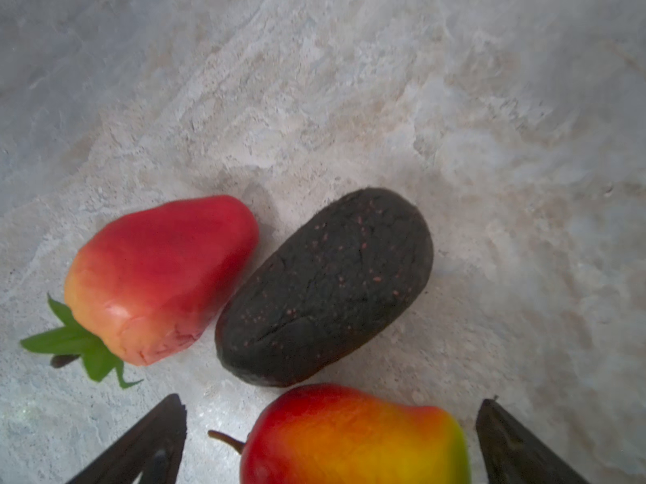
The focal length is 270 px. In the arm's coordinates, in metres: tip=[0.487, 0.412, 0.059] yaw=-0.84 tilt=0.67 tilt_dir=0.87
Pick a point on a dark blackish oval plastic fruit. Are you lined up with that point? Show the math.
Dark blackish oval plastic fruit: at (346, 274)
Going straight down, the gripper lands at: (339, 409)
Offset right in the image ≈ 0.003 m
Offset up in the image ≈ 0.041 m
Image right, in the arm's axes = (cos(yaw), sin(yaw)) = (cos(-0.84), sin(-0.84)) = (0.667, -0.745)
Image up, in the arm's axes = (-sin(yaw), cos(yaw)) = (0.745, 0.667)
Move = offset right * image right + offset up * image up = 0.003 * (0.667, -0.745) + 0.041 * (0.745, 0.667) = (0.033, 0.025) m
New position = tip + move = (0.487, 0.412) + (0.033, 0.025) = (0.520, 0.437) m
Length of the move = sqrt(0.033^2 + 0.025^2) = 0.041 m
Lined up (within 0.02 m)? 0.041 >= 0.02, so no
